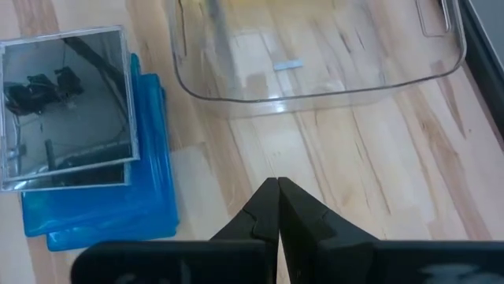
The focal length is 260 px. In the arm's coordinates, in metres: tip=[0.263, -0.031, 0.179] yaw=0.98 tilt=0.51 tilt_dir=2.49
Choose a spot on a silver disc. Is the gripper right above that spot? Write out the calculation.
Silver disc: pixel (68, 102)
Going straight down, the gripper lands at: (256, 184)
Gap right in the picture ~ -0.192 m
Gap up in the picture ~ 0.080 m
Picture right, in the arm's axes = (cos(yaw), sin(yaw)) = (cos(0.98), sin(0.98)) = (0.557, 0.830)
Picture up, in the arm's axes = (-sin(yaw), cos(yaw)) = (-0.830, 0.557)
Move = gap right * picture right + gap up * picture up = -0.192 * (0.557, 0.830) + 0.080 * (-0.830, 0.557) = (-0.173, -0.115) m
Target = tip + move = (0.263, -0.031) + (-0.173, -0.115) = (0.090, -0.146) m
Distance to move = sqrt((-0.173)**2 + (-0.115)**2) = 0.208 m
Lined up (within 0.02 m)? 0.208 >= 0.02, so no
